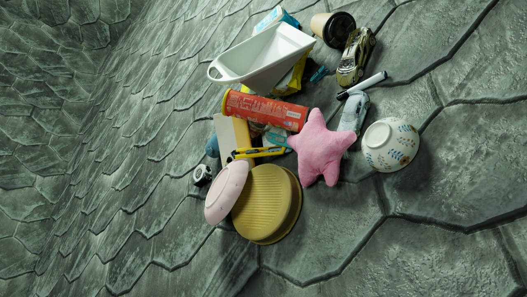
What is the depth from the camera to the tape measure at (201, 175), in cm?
121.6
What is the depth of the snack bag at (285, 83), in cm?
111.2
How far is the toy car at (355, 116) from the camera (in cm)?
84.5
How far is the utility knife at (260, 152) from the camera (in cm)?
98.7
